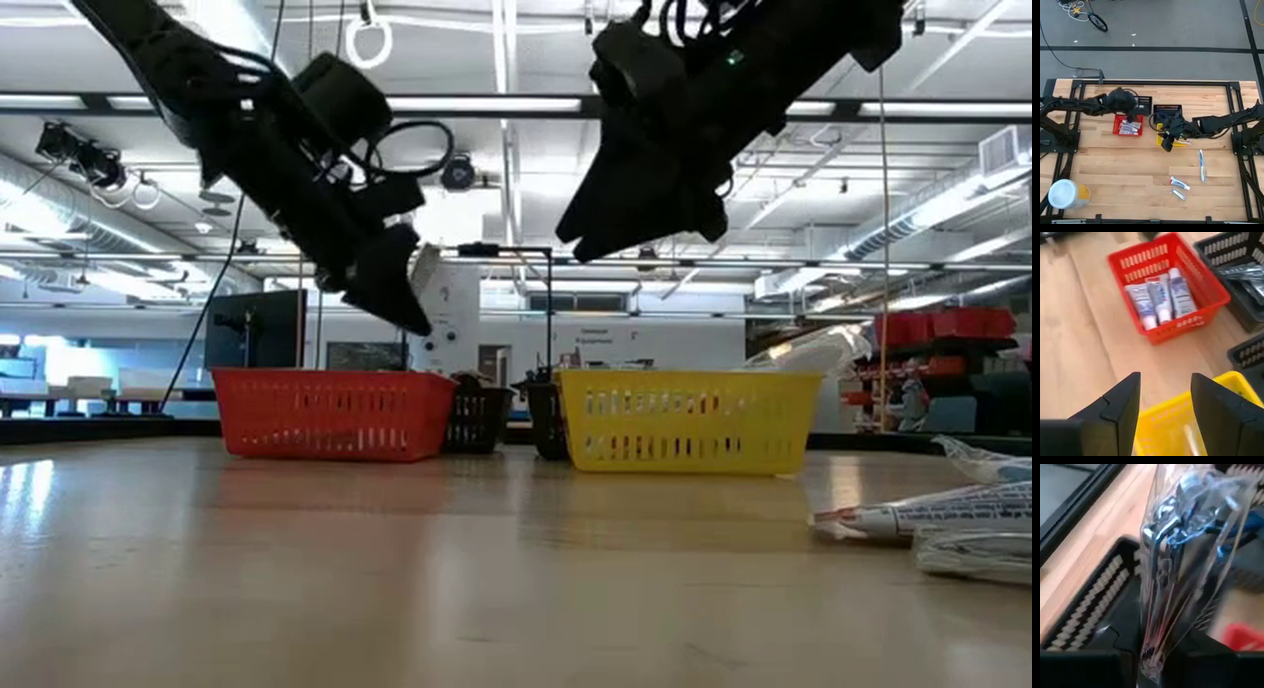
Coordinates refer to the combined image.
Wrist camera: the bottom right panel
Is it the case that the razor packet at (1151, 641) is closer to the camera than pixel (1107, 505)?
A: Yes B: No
A
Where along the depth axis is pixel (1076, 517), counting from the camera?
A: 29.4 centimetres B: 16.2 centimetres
A
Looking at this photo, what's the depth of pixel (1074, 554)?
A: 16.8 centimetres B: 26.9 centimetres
B
